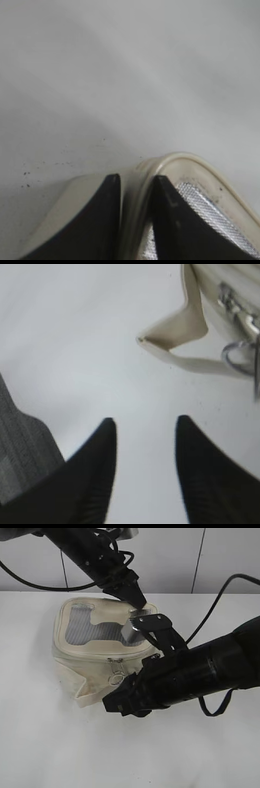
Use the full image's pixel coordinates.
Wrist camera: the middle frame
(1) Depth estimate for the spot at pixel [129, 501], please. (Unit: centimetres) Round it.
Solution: The camera is 22cm from the spot at pixel [129, 501].
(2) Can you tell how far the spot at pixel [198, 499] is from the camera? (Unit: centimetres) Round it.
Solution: Roughly 8cm from the viewpoint.
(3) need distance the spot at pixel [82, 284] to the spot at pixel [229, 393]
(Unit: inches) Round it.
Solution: ~7in
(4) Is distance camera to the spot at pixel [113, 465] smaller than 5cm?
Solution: no
